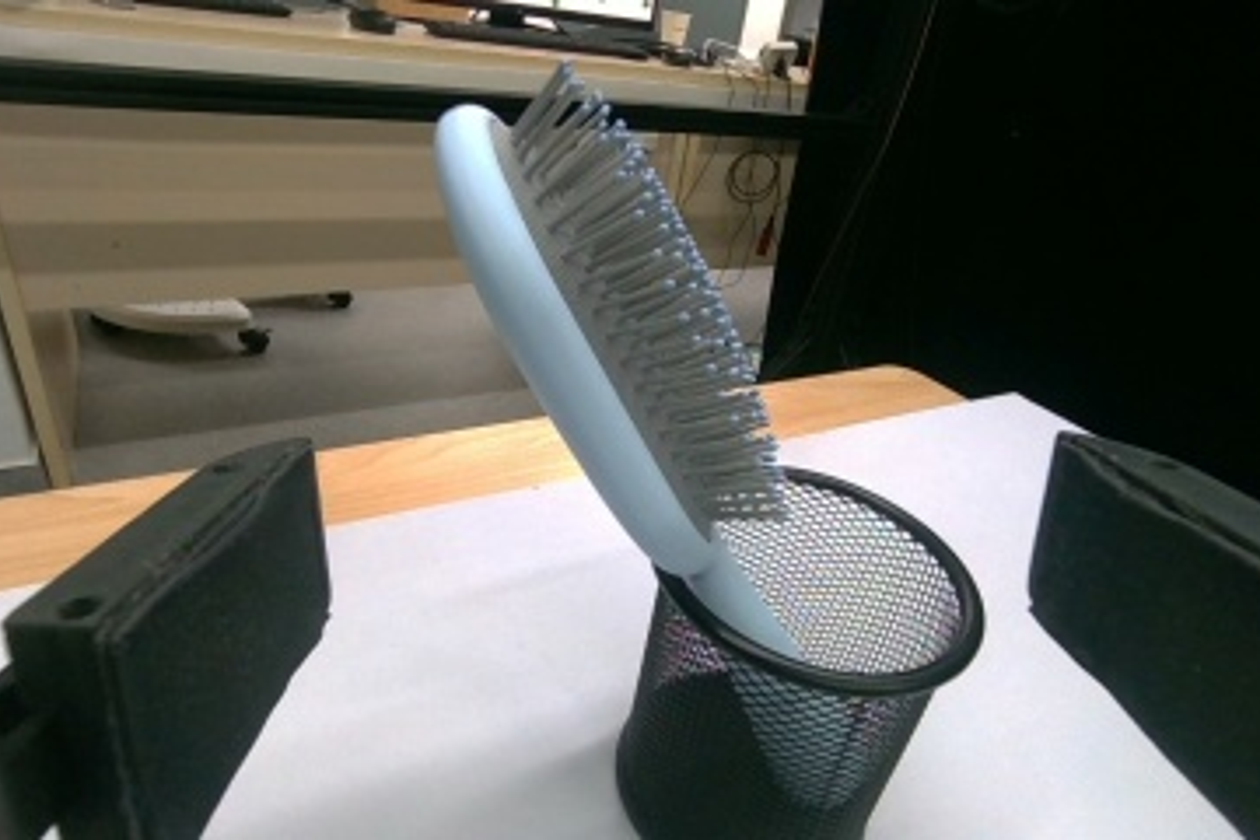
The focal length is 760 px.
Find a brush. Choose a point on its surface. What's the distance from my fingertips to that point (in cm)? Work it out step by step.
Where the fingertips would meet: at (669, 463), depth ≈ 11.2 cm
Brush: at (596, 285), depth ≈ 14.4 cm
Ahead = object depth - fingertip depth = 14.4 - 11.2 = 3.2 cm
Right of the fingertips ≈ -1.1 cm
Down from the fingertips ≈ -3.2 cm
Total distance = sqrt(ahead^2 + right^2 + down^2) = sqrt(3.2^2 + (-1.1)^2 + (-3.2)^2) = 4.7 cm
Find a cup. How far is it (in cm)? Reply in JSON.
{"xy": [764, 736], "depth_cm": 18.6}
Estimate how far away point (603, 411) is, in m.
0.144
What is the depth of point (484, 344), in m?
1.974
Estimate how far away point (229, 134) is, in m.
1.148
